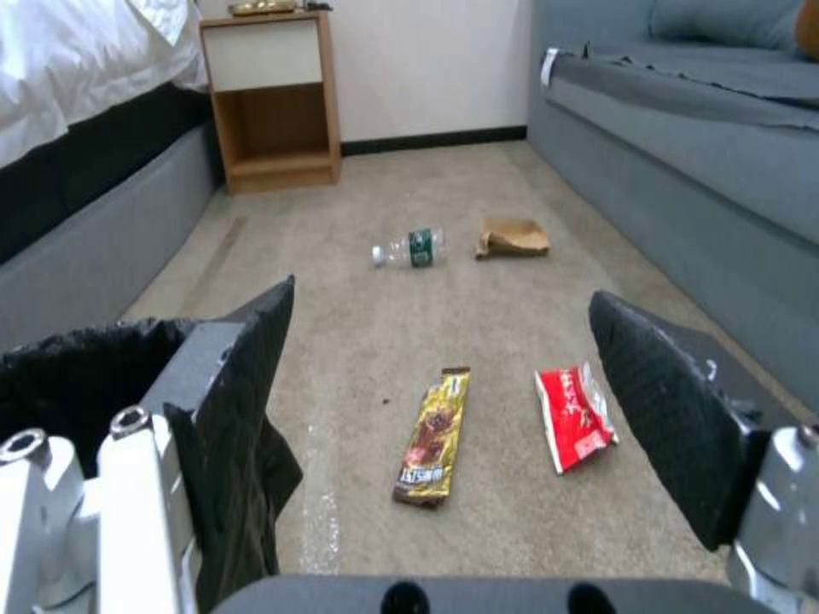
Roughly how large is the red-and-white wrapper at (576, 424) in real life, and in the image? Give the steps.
Real size ≈ 14.2 cm
Opposite edges: (559, 370), (587, 456)
Apparent size = sqrt((587 - 559)^2 + (456 - 370)^2) = 90 px
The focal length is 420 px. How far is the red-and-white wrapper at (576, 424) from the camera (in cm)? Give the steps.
Depth = focal length * real size / apparent size = 420 * 14.2 / 90 = 66.3 cm
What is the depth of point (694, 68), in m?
0.864
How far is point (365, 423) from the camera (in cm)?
66.9
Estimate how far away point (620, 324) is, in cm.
11.2
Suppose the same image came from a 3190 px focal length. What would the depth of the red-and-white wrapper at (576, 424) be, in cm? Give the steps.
Depth = focal length * real size / apparent size = 3190 * 14.2 / 90 = 503.3 cm
